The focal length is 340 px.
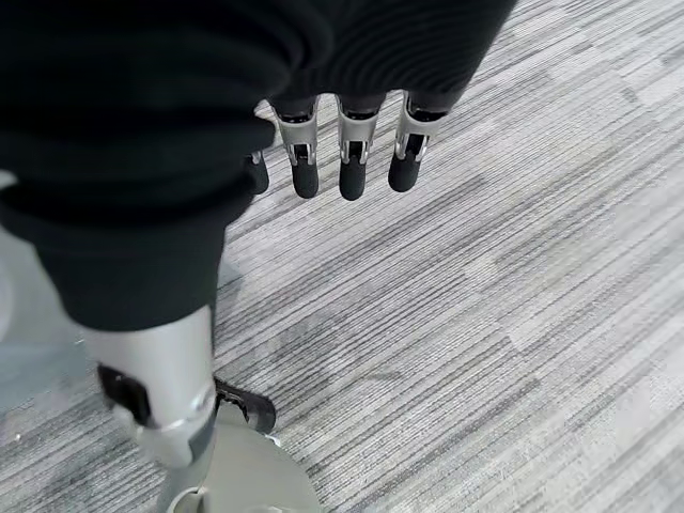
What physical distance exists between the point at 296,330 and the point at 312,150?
347 millimetres

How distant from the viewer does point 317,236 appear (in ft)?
1.65

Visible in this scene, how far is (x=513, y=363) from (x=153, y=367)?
0.51 metres

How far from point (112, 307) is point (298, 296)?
42.2cm

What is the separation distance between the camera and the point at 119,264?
5.6 centimetres

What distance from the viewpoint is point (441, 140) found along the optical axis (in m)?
0.55

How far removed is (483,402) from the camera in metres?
0.45

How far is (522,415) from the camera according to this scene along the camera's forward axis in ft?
1.48

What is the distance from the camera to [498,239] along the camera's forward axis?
507 mm

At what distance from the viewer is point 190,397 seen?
0.08 m

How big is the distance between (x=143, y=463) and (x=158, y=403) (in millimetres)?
463

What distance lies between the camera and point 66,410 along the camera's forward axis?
444 millimetres

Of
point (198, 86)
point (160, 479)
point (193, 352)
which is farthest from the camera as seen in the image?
point (160, 479)

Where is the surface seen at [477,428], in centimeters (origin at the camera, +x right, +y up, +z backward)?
(20.3, -20.9, -44.8)

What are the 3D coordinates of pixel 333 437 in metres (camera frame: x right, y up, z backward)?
(0.013, -0.219, -0.442)

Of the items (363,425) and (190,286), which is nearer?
(190,286)

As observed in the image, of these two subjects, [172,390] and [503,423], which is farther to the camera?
[503,423]

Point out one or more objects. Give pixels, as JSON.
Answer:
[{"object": "upright silver post", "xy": [160, 374]}, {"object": "grey striped carpet", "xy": [503, 322]}]
